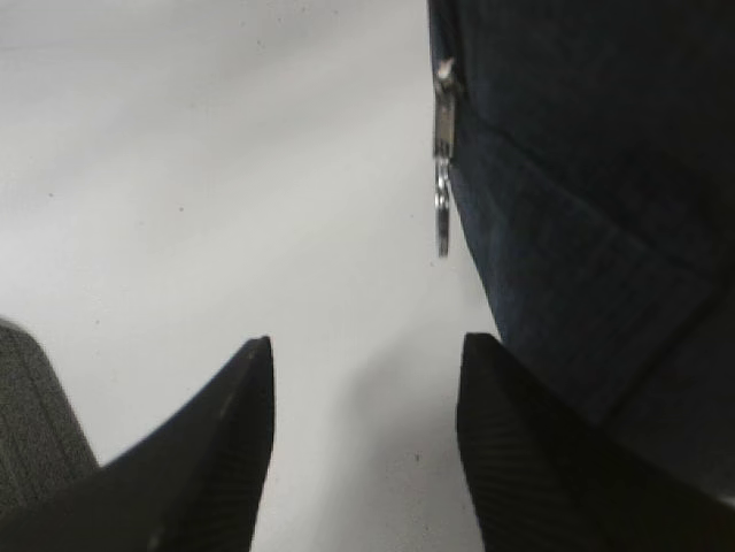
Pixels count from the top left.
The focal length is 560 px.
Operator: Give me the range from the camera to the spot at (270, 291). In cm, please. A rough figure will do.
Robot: Around 21cm
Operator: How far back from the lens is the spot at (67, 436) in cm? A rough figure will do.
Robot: Around 19cm
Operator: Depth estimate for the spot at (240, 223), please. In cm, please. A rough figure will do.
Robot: Around 23cm
